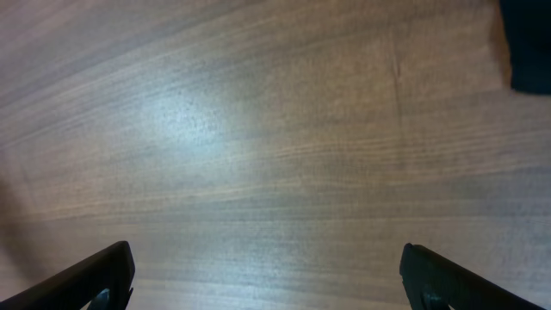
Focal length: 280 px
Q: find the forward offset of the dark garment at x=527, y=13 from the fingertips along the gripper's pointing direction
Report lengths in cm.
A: 10.3
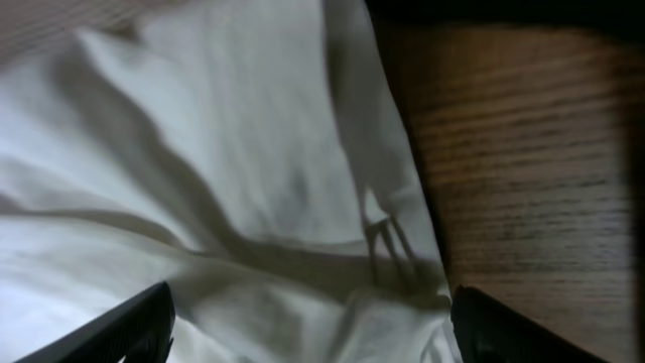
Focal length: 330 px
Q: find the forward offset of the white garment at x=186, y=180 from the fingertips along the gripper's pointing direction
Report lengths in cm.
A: 3.0
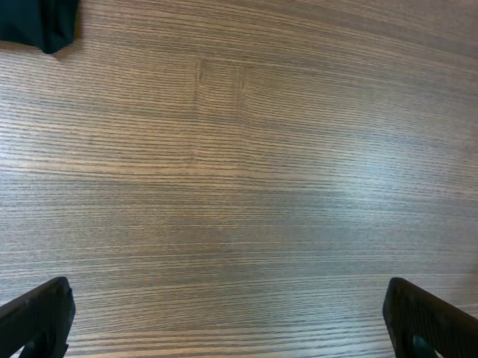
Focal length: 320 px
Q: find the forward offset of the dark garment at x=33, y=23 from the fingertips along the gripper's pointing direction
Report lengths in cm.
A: 14.8
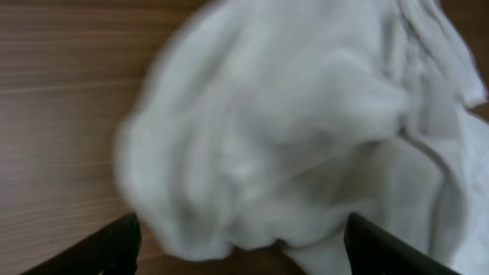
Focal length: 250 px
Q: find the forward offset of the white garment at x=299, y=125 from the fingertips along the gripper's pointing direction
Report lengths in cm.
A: 9.3
